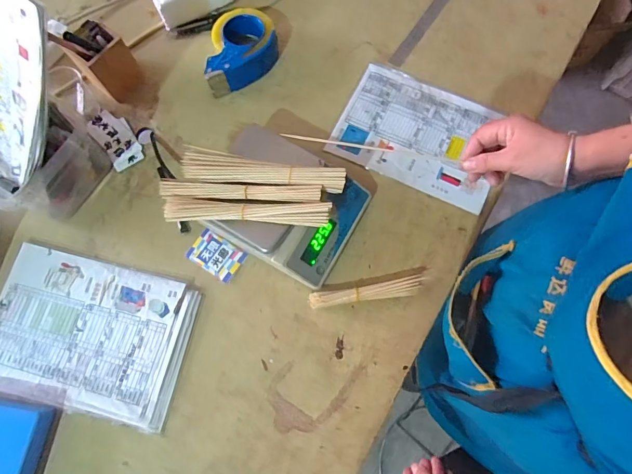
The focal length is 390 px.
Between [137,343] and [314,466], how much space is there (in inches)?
13.01

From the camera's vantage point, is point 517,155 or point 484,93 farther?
point 484,93

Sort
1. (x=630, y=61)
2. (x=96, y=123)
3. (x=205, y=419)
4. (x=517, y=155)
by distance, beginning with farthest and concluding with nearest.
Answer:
(x=630, y=61) → (x=96, y=123) → (x=205, y=419) → (x=517, y=155)

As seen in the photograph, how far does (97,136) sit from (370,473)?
118.3cm

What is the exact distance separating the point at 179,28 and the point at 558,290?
823 millimetres

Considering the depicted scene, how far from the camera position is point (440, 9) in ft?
2.708

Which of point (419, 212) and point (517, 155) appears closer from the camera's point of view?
point (517, 155)

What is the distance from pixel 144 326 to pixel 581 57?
1.760m

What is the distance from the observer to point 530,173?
0.449 meters

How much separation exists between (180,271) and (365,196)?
1.105 ft

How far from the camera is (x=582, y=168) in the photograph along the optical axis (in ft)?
1.383

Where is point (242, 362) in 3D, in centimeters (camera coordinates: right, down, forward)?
(-11.6, 19.8, 61.5)

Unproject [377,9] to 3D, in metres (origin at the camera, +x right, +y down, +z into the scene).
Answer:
(0.129, -0.476, 0.815)

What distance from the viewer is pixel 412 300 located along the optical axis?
626 millimetres

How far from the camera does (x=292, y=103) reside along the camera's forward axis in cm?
74.3

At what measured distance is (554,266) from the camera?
1.257 feet

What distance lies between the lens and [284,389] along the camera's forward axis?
0.598 metres

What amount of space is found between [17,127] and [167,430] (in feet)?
1.668

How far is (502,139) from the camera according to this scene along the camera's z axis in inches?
18.45

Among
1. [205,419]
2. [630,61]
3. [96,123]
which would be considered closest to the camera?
[205,419]

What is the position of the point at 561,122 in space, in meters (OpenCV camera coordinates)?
(1.059, -0.494, 1.679)

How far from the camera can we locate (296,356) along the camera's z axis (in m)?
0.612

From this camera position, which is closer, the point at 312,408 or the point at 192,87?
the point at 312,408
